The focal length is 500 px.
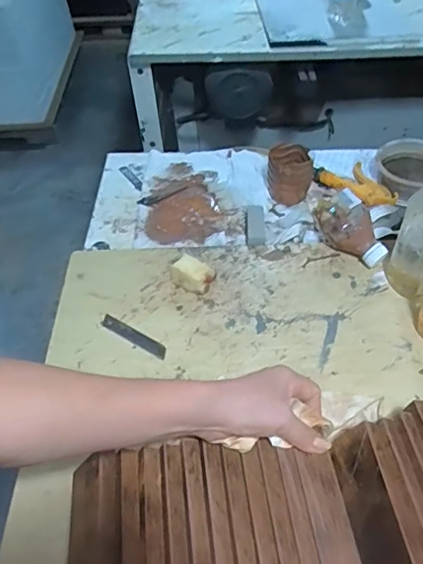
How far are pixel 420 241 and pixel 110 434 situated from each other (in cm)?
41.6

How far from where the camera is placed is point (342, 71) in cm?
151.6

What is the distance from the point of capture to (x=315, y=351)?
22.77 inches

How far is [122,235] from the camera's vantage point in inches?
30.12

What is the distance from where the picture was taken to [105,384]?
14.99 inches

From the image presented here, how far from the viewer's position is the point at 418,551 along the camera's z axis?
0.368 metres

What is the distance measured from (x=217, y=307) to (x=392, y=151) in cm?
42.2

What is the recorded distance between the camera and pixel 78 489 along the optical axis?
17.83 inches

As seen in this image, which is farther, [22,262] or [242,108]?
[22,262]

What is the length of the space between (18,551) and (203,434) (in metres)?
0.205

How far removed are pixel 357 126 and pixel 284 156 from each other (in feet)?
3.388

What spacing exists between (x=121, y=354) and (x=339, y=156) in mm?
537

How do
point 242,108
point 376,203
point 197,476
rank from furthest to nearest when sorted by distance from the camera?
point 242,108
point 376,203
point 197,476

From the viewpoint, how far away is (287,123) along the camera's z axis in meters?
1.632

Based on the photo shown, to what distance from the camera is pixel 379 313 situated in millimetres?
612

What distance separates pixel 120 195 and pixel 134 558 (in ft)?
1.878

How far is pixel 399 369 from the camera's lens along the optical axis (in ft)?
1.817

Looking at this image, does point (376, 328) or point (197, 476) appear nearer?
point (197, 476)

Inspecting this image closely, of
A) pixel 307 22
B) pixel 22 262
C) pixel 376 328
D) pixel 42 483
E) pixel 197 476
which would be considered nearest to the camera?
pixel 197 476

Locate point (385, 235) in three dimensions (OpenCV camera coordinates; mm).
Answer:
(246, -66, 700)

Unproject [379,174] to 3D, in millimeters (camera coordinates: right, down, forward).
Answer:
(279, -176, 831)

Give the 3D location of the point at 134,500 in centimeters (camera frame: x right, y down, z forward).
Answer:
(-6.6, 18.6, 41.3)

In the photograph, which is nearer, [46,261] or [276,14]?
[276,14]
